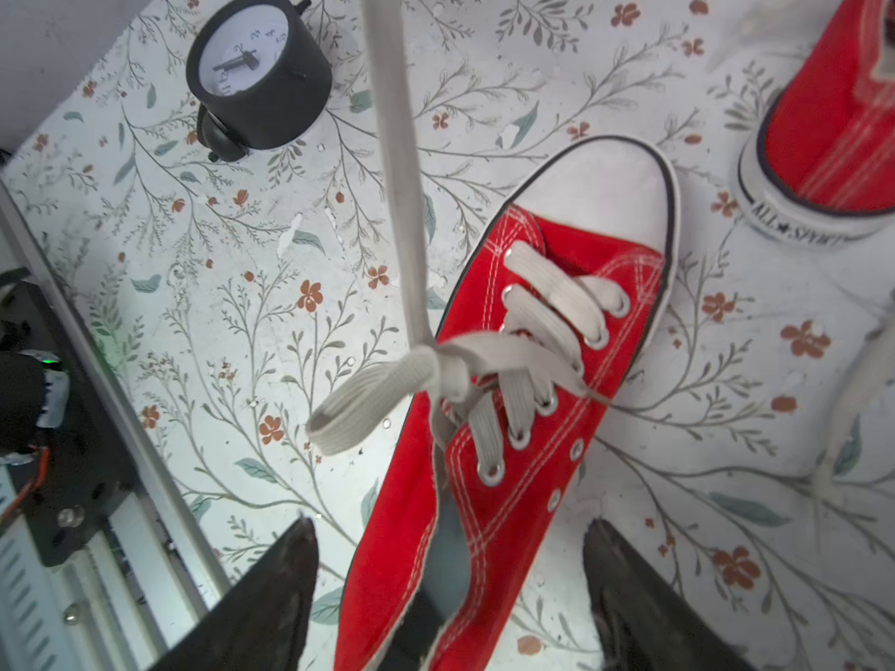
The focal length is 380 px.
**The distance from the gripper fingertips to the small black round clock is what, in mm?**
275 millimetres.

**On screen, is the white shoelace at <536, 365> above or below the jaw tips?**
Above.

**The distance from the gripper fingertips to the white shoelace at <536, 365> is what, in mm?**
60 millimetres.

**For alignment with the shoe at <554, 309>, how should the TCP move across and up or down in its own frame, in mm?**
41 millimetres right, then 27 millimetres up.

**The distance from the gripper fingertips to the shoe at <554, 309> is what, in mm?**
91 millimetres.

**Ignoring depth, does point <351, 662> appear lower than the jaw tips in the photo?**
Yes.

